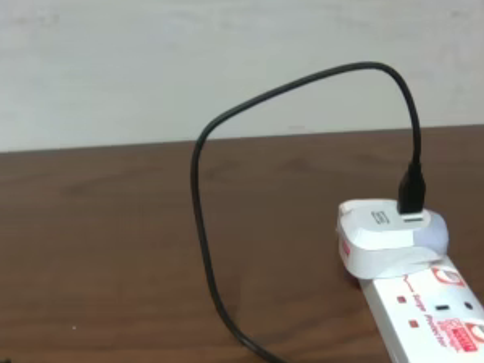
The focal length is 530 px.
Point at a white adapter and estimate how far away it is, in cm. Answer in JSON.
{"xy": [392, 244], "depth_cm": 33.6}
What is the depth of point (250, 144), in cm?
60.1
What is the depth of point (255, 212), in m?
0.47
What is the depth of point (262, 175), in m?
0.53
